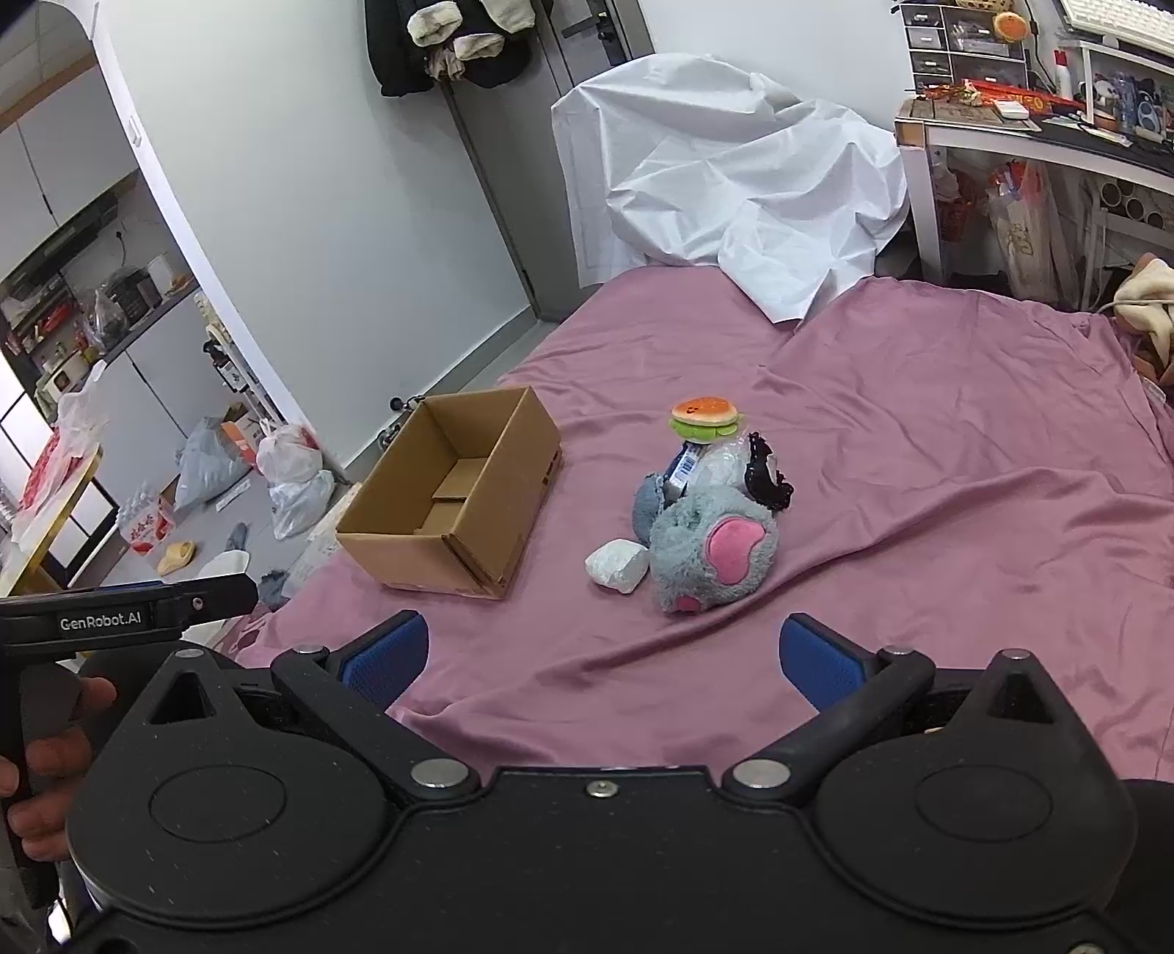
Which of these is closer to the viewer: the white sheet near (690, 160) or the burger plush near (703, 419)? I'd say the burger plush.
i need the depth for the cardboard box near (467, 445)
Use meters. It's 0.639 meters away.
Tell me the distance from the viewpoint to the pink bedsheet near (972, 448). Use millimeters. Somewhere near 416 millimeters.
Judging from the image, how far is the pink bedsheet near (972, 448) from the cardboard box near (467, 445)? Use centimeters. Straight line: 54.5 centimeters.
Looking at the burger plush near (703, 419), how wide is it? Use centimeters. About 5.8 centimeters, judging by the image.
